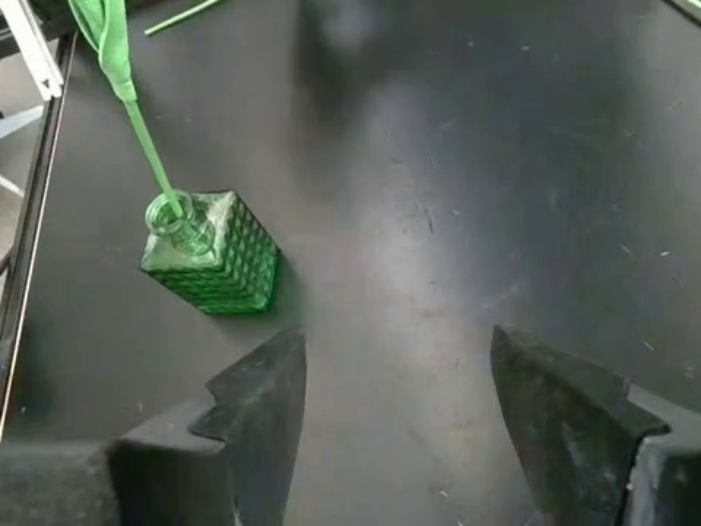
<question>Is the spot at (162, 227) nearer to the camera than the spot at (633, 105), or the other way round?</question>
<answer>spot at (162, 227)</answer>
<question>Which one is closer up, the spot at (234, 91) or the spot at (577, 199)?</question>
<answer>spot at (577, 199)</answer>
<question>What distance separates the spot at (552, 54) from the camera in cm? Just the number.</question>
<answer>35.8</answer>
